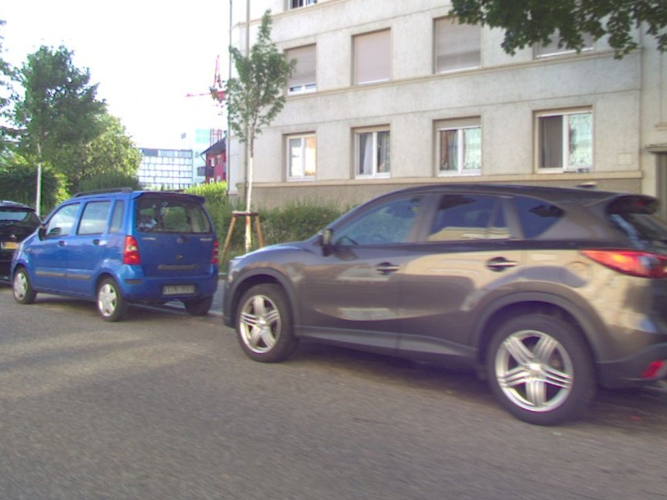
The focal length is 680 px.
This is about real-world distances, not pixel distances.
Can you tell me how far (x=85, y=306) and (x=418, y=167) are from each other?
13465 millimetres

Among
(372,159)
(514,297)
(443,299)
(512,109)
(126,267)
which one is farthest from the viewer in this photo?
(372,159)

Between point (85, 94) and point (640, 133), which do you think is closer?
point (640, 133)

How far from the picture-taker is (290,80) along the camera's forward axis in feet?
45.3

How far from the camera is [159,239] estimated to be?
407 inches

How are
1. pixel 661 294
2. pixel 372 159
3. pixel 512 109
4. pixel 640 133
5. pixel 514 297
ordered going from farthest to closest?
1. pixel 372 159
2. pixel 512 109
3. pixel 640 133
4. pixel 514 297
5. pixel 661 294

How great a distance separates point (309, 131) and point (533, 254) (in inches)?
757

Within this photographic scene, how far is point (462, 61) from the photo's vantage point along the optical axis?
19.8 meters

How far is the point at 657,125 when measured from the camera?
53.7ft

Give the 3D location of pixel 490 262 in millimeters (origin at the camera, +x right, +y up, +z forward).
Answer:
(1116, -83, 4903)

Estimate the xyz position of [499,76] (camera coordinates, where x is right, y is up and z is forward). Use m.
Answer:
(4.67, 4.74, 18.86)

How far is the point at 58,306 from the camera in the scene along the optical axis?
9.30 metres

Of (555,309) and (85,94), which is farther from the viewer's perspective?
(85,94)

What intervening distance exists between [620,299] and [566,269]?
0.38 m

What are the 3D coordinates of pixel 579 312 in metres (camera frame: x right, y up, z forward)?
(1.59, -0.38, 4.46)

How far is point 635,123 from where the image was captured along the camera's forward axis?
16564 millimetres

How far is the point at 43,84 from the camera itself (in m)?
18.2

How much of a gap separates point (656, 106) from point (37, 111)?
15801mm

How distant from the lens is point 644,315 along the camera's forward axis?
439 cm

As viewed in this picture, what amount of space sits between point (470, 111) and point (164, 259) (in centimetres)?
1296

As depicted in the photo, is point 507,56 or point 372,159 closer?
point 507,56

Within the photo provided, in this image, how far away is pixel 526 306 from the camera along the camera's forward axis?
4676 millimetres

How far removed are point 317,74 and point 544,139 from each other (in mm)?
8354
